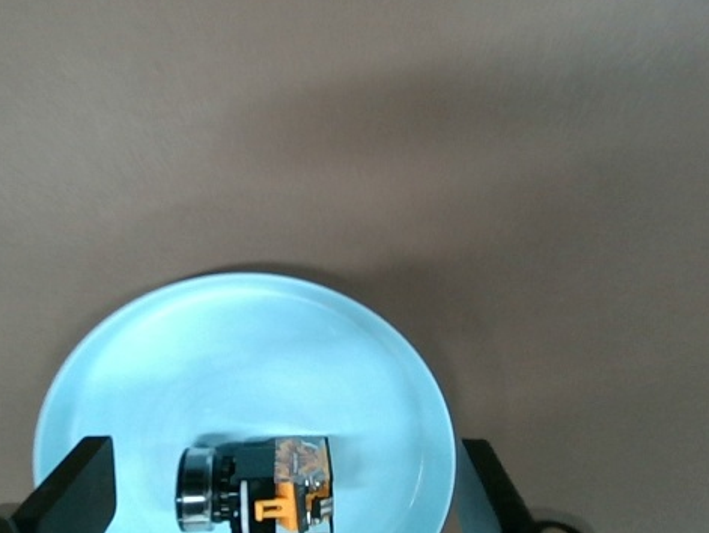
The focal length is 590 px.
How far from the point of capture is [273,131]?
9.56 inches

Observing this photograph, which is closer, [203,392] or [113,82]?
[113,82]

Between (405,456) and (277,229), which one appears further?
(405,456)

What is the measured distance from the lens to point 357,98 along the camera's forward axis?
24.3 centimetres

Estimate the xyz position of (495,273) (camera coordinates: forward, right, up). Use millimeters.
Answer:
(268, 64, -3)

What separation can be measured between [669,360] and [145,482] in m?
0.256

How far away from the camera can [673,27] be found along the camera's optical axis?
0.818ft

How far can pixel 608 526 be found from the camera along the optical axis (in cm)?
30.7

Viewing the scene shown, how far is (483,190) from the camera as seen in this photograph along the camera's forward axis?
258 mm

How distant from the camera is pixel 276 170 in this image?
24.7 cm

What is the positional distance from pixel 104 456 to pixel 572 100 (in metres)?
0.224

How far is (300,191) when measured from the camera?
25.0cm

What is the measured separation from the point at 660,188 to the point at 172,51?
8.65 inches

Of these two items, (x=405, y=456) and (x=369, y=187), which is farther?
(x=405, y=456)

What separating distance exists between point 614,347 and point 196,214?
0.667 ft

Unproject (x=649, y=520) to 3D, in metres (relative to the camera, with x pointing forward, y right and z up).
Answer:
(0.308, 0.150, -0.129)

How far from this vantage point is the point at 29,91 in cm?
22.9

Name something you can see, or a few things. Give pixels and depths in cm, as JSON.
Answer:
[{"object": "orange switch", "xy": [261, 490], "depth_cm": 24.3}]
